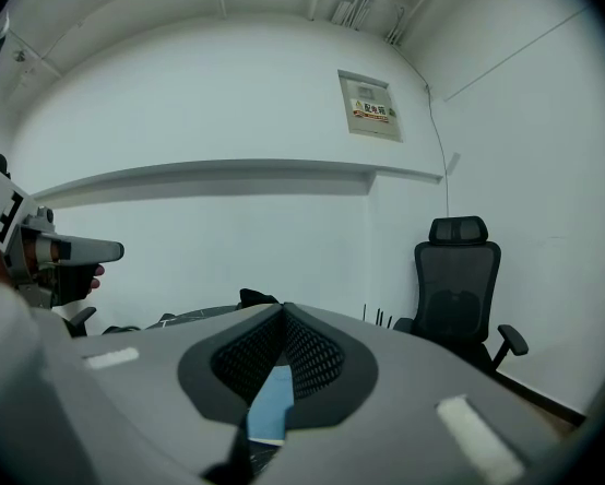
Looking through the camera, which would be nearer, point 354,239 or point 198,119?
point 198,119

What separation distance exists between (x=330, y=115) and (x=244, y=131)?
0.503m

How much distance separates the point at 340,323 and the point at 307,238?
876mm

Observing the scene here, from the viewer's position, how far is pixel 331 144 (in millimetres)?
802

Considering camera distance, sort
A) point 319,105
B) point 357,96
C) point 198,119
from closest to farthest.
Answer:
point 198,119
point 319,105
point 357,96

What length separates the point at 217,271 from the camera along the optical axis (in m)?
0.855

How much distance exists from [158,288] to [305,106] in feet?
4.526

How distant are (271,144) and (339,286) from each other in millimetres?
914

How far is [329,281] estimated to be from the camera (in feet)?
3.342

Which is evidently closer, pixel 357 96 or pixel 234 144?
pixel 234 144

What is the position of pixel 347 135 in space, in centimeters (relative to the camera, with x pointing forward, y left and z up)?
(82.1, -27.1, 60.0)

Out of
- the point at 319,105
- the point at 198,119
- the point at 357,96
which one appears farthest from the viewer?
the point at 357,96

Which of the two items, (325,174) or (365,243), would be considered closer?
(325,174)

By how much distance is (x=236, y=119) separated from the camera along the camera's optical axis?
67.5 cm

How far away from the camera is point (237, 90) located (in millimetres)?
655

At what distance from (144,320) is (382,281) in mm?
1553

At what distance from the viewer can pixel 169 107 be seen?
0.572 metres

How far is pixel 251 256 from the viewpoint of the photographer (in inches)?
35.26

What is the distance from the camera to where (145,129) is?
0.551 metres

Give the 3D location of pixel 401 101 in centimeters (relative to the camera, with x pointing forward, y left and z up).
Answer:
(90.5, -78.6, 104.4)

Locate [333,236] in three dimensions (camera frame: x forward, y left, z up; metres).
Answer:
(1.004, -0.190, 0.036)

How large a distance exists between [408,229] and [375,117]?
0.794 meters

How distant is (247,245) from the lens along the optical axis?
2.904ft
